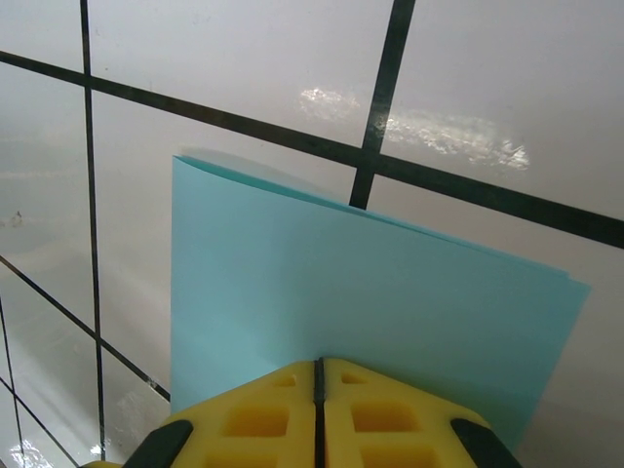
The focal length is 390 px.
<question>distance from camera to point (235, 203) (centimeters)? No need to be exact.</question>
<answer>10 cm or so.</answer>
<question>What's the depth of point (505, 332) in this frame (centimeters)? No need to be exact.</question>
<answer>The camera is 7 cm from point (505, 332).</answer>
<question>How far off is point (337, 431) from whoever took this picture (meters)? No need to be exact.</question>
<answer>It's roughly 0.06 m from the lens.</answer>
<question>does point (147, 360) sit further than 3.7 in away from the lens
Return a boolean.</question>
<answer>True</answer>
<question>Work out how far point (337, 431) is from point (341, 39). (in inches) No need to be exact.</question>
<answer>Estimated: 3 in.</answer>
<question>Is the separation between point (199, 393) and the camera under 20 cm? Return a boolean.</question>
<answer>True</answer>
